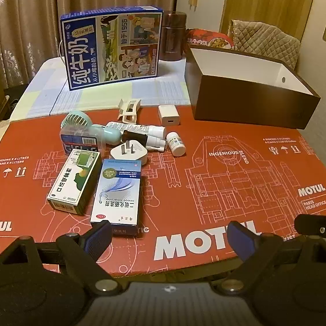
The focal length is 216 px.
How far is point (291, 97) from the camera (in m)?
0.452
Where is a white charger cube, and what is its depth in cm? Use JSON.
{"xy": [168, 115], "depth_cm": 47.0}
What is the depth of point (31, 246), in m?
0.075
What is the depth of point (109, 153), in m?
0.411
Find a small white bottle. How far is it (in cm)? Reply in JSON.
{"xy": [175, 143], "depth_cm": 40.6}
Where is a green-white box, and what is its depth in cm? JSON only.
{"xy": [74, 181], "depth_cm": 32.0}
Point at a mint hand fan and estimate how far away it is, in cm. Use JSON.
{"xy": [81, 121], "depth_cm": 39.0}
